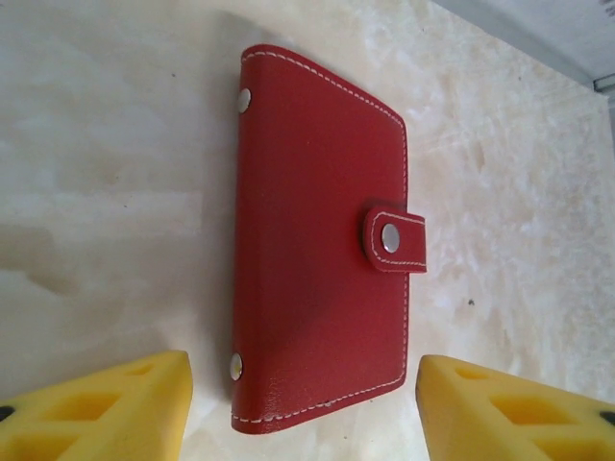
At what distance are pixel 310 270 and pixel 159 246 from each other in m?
0.04

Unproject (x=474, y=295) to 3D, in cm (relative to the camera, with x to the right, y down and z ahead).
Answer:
(9.3, 3.3, 20.2)

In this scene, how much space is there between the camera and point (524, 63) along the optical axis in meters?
0.28

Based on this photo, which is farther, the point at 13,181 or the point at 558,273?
the point at 558,273

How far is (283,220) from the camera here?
4.09 inches

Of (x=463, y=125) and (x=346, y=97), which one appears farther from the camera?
(x=463, y=125)

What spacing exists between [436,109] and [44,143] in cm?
17.2

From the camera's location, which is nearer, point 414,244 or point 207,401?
point 207,401

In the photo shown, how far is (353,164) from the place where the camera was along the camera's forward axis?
12.5cm

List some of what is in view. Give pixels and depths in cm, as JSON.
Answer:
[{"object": "snapped-shut red card holder", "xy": [317, 240], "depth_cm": 11.1}]

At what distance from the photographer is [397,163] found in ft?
0.47

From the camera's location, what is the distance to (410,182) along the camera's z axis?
0.17 metres

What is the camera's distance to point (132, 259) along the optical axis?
0.09 metres

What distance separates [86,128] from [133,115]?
1.2cm

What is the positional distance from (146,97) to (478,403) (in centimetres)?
10.2

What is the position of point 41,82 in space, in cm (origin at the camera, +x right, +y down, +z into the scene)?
(-5.7, -3.3, 8.2)

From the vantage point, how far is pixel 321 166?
11.5cm

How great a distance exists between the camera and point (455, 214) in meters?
0.20
